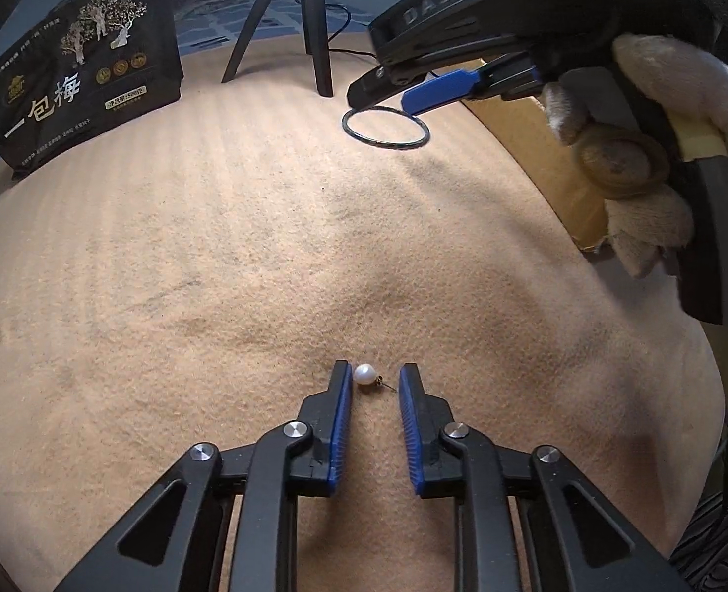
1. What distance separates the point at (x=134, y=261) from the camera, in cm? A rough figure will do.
13cm.
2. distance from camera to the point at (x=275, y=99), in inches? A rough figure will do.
9in.
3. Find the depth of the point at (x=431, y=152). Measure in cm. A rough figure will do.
21cm.
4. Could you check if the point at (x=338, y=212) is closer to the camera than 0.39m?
Yes.
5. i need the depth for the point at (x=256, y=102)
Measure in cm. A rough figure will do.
22cm.
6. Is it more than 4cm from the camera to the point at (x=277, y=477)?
Yes.
